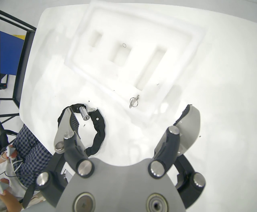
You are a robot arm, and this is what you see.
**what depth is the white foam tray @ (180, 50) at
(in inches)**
Around 7.4 in

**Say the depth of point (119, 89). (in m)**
Around 0.234 m

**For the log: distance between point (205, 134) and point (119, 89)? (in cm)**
Around 21.8 cm

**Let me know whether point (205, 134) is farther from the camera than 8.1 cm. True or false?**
True

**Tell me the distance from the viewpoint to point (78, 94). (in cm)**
Around 32.7 cm

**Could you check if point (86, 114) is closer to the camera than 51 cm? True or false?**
True

